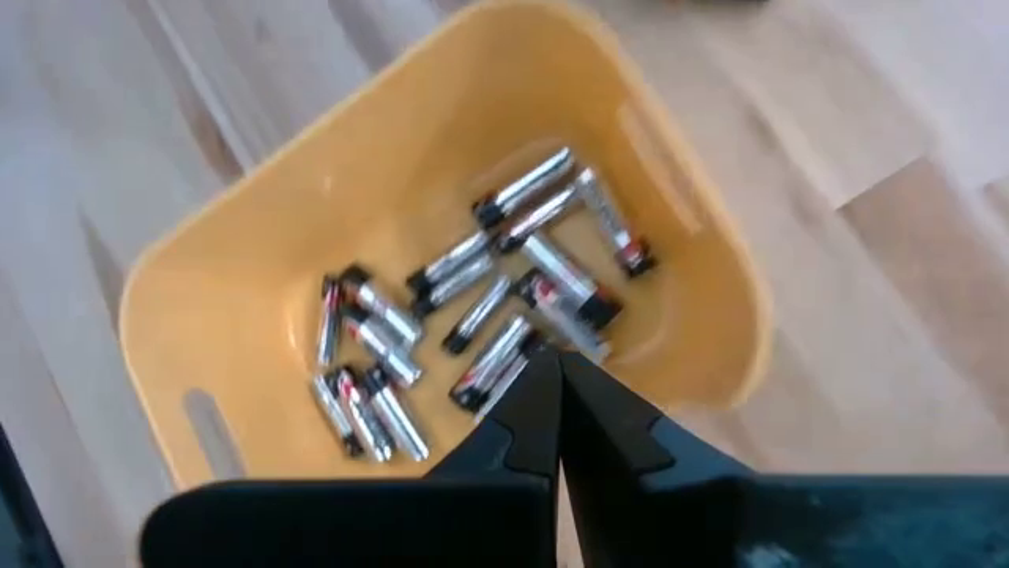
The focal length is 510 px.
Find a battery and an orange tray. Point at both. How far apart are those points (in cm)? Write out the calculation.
Battery: pixel (481, 310), depth ≈ 23.7 cm
Orange tray: pixel (223, 292), depth ≈ 23.6 cm
Difference across the image ≈ 12.0 cm
Depth difference = 23.7 − 23.6 = 0.1 cm
Straight-line distance = √(difference across the image² + depth difference²) = √(12.0² + 0.1²) = 12.0 cm
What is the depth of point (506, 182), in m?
0.237
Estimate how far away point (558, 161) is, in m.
0.230
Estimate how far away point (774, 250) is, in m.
0.210
